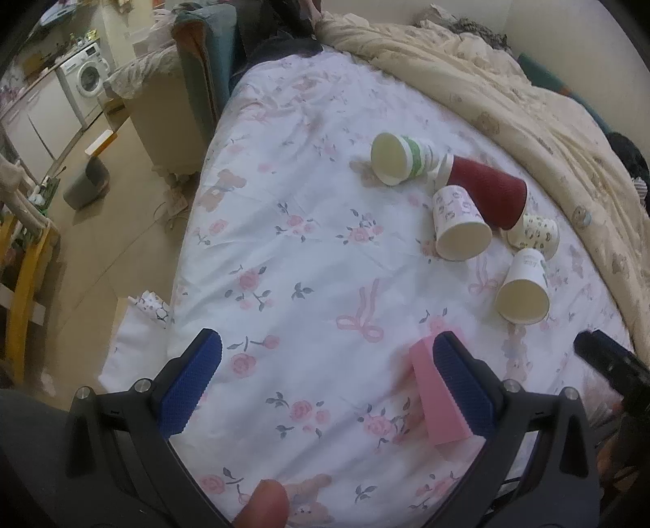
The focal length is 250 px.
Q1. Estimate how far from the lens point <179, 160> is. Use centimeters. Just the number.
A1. 74.5

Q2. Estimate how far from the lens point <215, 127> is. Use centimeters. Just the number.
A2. 42.0

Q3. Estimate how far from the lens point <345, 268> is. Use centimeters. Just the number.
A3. 25.6

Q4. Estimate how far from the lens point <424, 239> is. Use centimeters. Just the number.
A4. 28.5

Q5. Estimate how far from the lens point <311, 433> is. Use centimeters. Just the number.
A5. 16.9

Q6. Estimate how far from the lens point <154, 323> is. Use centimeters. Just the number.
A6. 48.6

